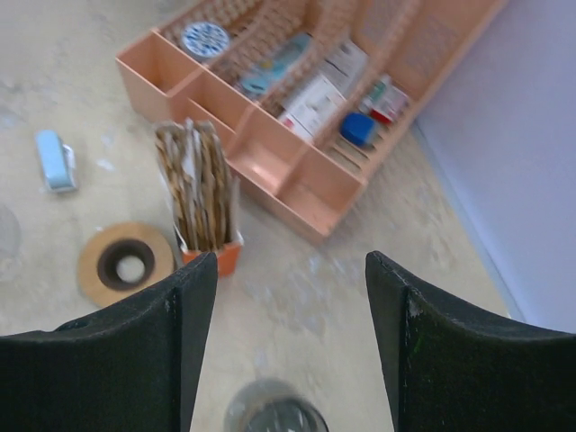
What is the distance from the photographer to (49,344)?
0.157ft

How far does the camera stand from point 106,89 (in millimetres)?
493

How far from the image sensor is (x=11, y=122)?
0.448 m

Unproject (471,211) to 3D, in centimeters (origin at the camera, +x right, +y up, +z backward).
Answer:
(27.4, 1.3, -54.4)

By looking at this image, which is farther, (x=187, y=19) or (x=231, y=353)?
(x=187, y=19)

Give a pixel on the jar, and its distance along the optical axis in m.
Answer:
(274,414), 0.281 m

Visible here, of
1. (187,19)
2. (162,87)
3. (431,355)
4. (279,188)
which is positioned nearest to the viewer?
(431,355)

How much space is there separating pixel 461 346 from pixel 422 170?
526 millimetres

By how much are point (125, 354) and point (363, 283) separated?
418 mm

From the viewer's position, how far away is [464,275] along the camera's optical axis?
19.61 inches

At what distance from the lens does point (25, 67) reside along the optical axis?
48.1 cm

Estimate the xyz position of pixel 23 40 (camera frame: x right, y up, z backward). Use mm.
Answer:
(-383, 256, -496)

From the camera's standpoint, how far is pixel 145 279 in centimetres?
39.0

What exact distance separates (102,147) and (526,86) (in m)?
0.541

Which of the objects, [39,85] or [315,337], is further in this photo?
[39,85]

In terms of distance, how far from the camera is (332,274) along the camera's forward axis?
0.460 meters

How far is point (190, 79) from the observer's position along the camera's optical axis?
41.9cm

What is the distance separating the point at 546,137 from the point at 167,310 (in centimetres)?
48.6
